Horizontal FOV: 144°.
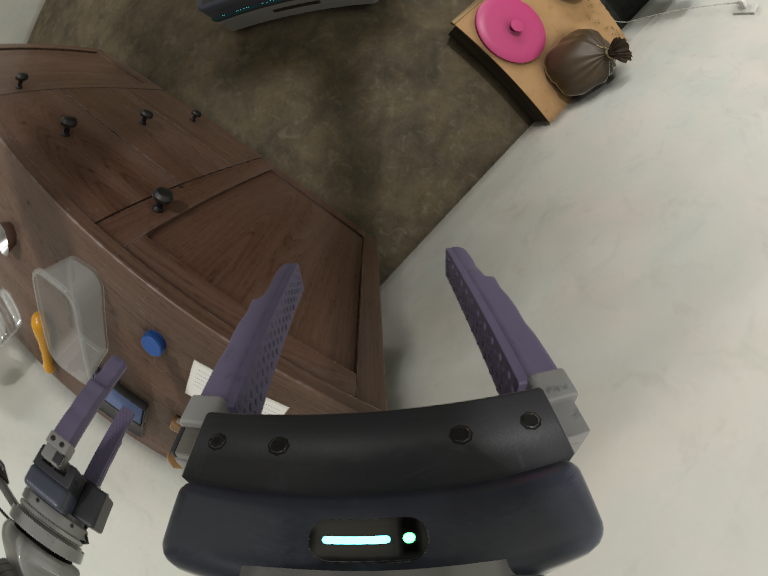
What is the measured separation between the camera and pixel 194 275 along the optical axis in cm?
32.7

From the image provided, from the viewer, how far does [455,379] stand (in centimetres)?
53.6

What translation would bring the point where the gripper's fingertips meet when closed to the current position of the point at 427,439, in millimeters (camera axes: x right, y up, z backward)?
(15, -40, 114)

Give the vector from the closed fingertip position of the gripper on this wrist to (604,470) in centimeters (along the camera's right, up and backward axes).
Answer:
(25.0, -21.2, -6.4)

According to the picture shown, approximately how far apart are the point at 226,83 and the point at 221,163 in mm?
443

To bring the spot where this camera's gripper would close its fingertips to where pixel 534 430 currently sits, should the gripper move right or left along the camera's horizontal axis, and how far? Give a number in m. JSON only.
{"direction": "right", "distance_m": 0.036}

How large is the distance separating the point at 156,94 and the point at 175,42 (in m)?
0.287

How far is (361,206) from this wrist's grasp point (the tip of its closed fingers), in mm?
876

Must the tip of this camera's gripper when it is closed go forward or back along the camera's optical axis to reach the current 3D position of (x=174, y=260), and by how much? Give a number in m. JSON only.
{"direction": "forward", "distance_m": 0.149}

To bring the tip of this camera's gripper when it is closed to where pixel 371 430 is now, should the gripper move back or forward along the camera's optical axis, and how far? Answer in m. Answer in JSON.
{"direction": "back", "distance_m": 0.111}

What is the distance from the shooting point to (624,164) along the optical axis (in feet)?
1.419

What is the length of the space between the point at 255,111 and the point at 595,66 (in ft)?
3.401

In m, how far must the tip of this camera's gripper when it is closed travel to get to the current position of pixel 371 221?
0.888

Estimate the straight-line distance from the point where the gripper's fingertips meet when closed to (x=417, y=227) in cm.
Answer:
90.8

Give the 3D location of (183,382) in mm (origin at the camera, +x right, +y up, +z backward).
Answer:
(-256, -121, -319)

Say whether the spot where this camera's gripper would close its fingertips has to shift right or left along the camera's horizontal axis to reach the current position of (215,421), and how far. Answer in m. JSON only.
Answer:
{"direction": "left", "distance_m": 0.033}

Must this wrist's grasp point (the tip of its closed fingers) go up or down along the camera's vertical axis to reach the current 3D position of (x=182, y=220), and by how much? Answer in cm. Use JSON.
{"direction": "up", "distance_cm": 9.2}

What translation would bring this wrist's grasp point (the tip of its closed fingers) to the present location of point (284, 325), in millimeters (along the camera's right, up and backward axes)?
(-39, -28, 36)

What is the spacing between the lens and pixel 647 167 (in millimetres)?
377

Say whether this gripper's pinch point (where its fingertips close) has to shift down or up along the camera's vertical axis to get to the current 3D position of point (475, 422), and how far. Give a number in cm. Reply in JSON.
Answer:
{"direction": "down", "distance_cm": 3.8}
